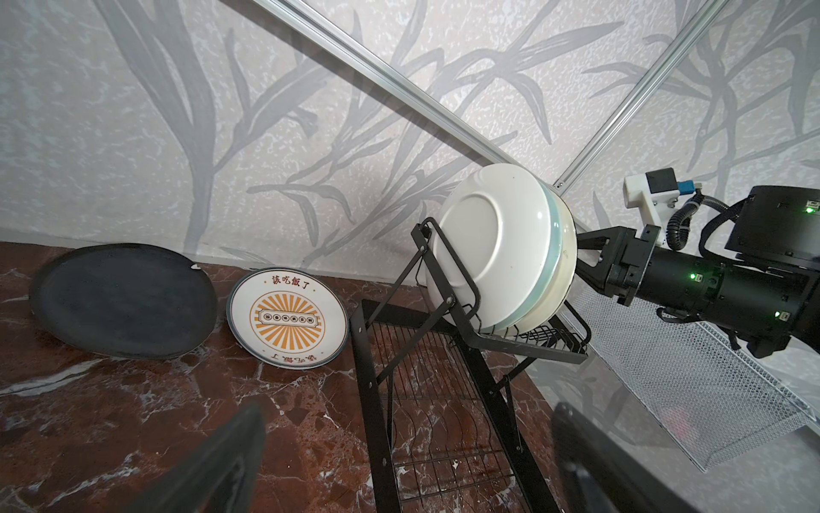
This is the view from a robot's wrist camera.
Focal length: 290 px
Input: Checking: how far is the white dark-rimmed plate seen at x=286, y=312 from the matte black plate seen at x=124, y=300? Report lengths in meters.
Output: 0.206
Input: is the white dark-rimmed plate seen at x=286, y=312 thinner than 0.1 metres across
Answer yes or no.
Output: no
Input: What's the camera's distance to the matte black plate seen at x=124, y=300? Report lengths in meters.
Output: 0.370
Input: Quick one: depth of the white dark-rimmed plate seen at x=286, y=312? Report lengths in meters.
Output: 0.500
